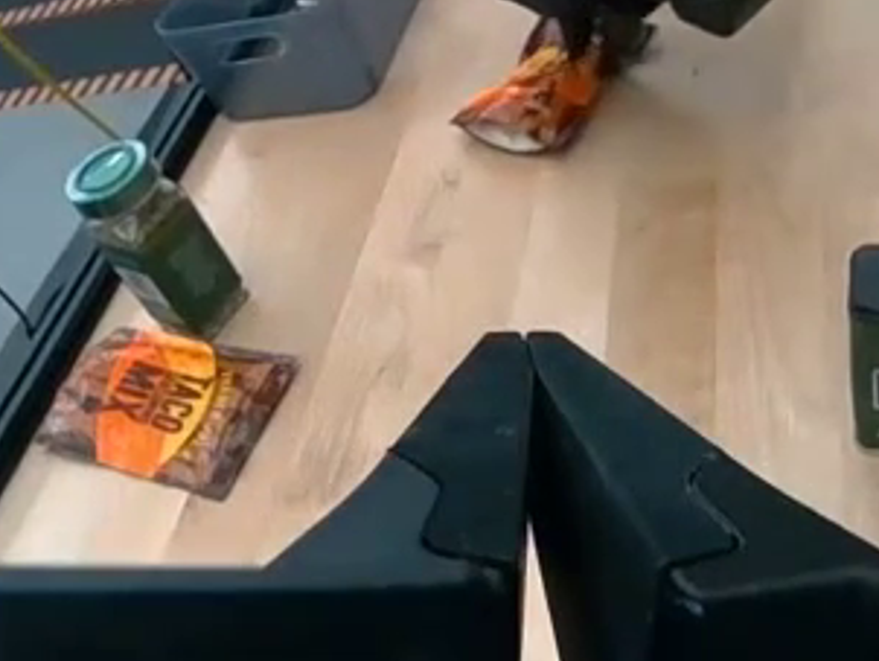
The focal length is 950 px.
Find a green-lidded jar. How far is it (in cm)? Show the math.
Location: (141, 214)
Opposite edges: (98, 153), (217, 329)
Size in pixels = √((217 − 98)² + (329 − 153)²) = 212 px
True size ≈ 11.3 cm
Depth = focal length × true size ÷ size in pixels = 950 × 11.3 ÷ 212 = 50.6 cm
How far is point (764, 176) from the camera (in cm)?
46.9
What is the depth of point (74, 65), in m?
2.933
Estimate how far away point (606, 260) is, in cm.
46.2
